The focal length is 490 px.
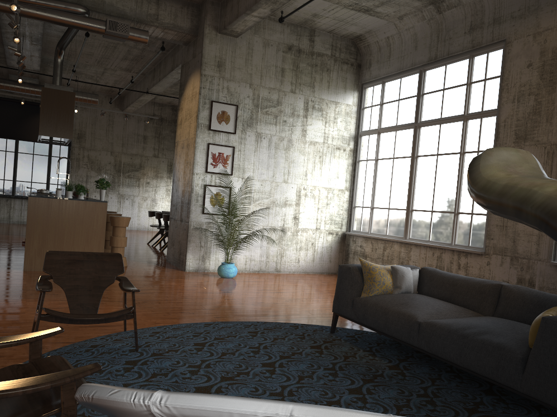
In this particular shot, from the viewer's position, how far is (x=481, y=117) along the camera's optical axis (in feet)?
27.0

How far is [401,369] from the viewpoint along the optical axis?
451 cm

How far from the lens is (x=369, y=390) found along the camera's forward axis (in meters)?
3.90

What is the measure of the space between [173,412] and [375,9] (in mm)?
9615

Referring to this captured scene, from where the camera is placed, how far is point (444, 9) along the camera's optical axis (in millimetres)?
8904

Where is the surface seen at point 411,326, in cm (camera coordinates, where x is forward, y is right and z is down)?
(443, 120, 107)

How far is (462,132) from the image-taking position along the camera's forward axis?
8.52 m

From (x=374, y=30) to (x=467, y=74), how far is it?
266 centimetres

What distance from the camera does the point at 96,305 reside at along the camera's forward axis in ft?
15.5

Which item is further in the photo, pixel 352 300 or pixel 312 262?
pixel 312 262

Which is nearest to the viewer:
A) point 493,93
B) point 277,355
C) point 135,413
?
point 135,413

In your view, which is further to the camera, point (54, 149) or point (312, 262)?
point (54, 149)

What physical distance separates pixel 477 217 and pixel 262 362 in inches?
205

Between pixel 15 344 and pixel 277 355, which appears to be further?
pixel 277 355

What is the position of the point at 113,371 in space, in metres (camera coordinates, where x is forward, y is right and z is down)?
(3.87, -1.30, 1.28)

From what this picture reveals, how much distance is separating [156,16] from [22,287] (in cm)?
563

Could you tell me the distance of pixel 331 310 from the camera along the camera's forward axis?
22.9ft

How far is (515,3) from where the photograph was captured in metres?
7.74

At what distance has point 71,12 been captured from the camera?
28.7 feet

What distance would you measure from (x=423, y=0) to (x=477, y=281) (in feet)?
19.2

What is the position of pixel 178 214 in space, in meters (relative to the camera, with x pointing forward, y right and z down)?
(10.32, -2.08, 0.12)

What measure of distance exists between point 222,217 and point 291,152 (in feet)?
6.73

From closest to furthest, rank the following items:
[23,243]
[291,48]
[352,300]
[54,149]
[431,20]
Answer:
[352,300]
[431,20]
[291,48]
[23,243]
[54,149]
